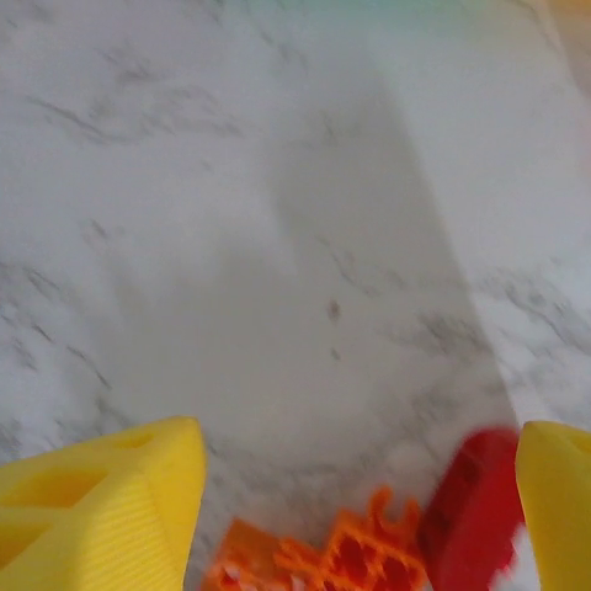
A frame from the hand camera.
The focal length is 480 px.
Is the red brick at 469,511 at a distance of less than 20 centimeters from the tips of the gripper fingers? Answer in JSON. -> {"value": true}
